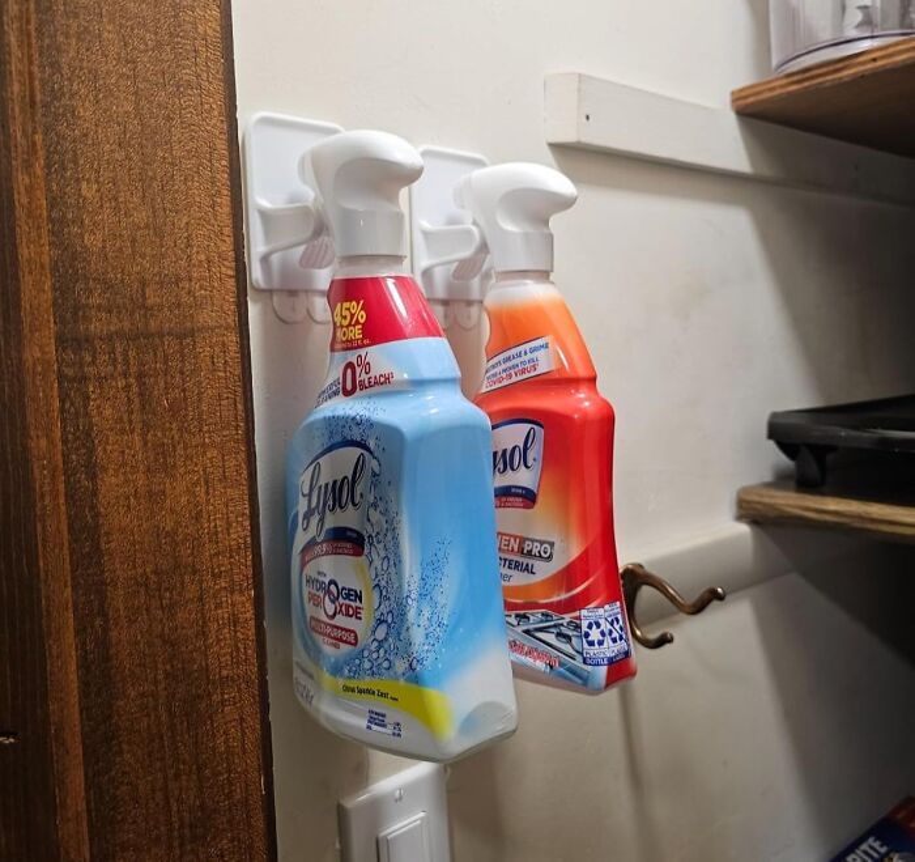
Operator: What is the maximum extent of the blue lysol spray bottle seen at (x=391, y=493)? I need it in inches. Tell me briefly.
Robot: 10.6 inches or so.
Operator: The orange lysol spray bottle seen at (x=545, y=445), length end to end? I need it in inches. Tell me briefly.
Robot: It's about 10.1 inches long.
